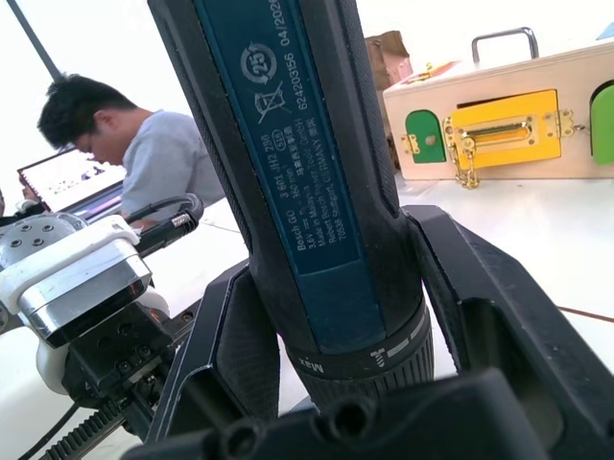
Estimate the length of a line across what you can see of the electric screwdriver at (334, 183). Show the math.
True size ≈ 3.1 cm
Edges: (232, 208), (392, 170)
Size in the image = √((392 − 232)² + (208 − 170)²) = 164 px
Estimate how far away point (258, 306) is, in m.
0.081
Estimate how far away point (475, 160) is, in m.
0.414
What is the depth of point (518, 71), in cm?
36.3
